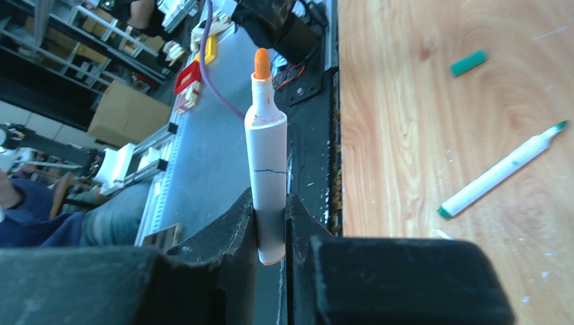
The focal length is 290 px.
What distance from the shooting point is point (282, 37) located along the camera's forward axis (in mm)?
429

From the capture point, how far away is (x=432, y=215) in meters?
0.26

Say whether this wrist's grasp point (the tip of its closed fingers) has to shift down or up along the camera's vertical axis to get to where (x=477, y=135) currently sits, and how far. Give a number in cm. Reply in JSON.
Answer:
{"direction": "up", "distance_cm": 4.0}

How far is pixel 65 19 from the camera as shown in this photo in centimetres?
369.6

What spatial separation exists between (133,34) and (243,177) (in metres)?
4.34

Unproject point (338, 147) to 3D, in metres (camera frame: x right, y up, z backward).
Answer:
(0.070, 0.016, -0.372)

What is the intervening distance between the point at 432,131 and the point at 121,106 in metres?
3.59

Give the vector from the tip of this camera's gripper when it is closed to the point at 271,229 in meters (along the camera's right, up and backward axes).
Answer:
(0.001, -0.010, 0.031)

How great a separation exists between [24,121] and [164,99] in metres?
1.68

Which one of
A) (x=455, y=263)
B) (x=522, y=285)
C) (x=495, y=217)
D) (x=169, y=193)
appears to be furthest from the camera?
(x=169, y=193)

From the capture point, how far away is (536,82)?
0.24 meters

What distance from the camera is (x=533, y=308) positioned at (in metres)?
0.19

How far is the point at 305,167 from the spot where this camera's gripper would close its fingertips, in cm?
24.7

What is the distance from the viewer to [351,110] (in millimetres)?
375

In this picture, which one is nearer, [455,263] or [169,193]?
[455,263]

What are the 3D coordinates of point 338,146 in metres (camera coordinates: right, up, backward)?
(0.069, 0.018, -0.373)

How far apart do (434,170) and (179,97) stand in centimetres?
72.9

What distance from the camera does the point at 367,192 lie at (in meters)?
0.32

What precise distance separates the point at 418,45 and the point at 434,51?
0.080 feet

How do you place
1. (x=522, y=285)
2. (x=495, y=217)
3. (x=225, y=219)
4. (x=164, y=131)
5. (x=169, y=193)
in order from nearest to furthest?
(x=225, y=219), (x=522, y=285), (x=495, y=217), (x=169, y=193), (x=164, y=131)

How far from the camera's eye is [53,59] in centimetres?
406.9

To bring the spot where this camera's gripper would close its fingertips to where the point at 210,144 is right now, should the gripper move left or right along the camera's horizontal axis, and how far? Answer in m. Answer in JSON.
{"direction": "left", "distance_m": 0.150}

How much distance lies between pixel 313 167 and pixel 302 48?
0.20 metres

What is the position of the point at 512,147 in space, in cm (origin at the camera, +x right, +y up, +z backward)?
(18.7, 1.1, -23.6)

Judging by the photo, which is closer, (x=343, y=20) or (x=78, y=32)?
(x=343, y=20)

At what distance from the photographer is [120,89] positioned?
3.28 m

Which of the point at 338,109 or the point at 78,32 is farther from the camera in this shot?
the point at 78,32
